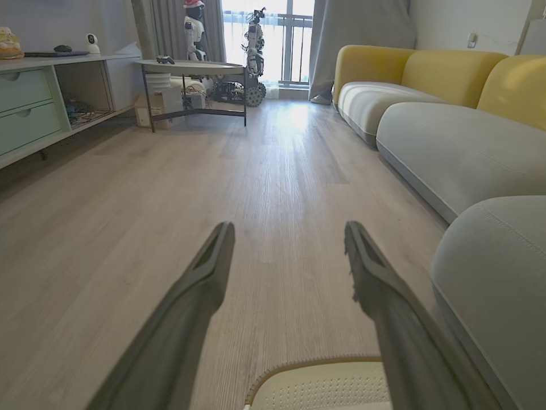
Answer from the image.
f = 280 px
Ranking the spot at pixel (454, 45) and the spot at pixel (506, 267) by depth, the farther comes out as the spot at pixel (454, 45).
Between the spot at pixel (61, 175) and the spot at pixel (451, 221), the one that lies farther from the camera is the spot at pixel (61, 175).
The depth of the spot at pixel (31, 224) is 1.037 metres.
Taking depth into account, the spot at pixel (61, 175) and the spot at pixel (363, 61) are 2.549 metres apart.
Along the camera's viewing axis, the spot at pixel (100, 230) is 1.012 metres out.
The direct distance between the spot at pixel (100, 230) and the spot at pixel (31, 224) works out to 0.265 metres.
